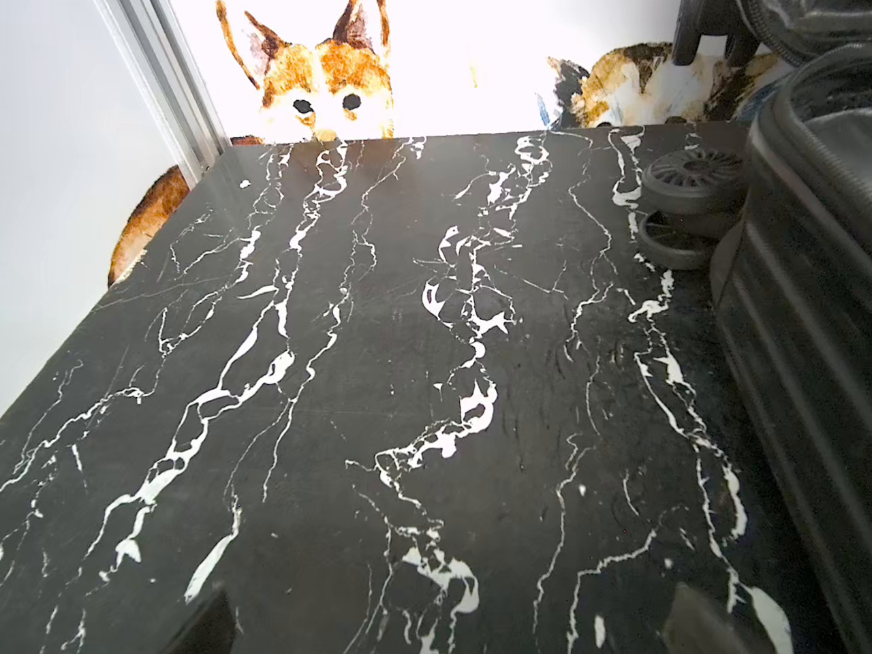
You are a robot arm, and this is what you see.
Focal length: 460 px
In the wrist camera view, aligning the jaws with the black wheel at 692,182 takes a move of 11.8 cm right and 5.7 cm up.
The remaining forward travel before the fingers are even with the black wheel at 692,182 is 17.6 cm.
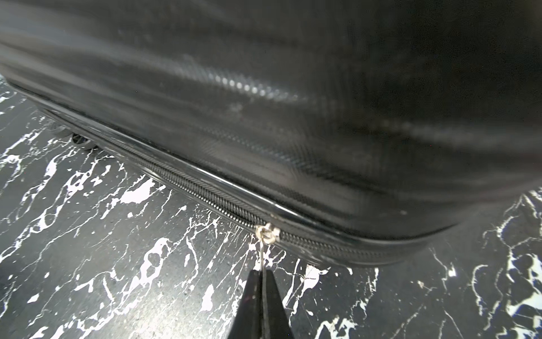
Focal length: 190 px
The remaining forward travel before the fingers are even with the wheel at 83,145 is 20.1 cm.
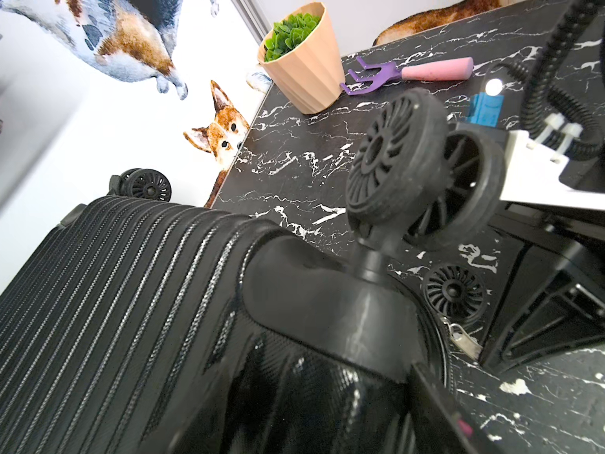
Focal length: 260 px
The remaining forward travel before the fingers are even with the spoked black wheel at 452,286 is 15.3 cm.
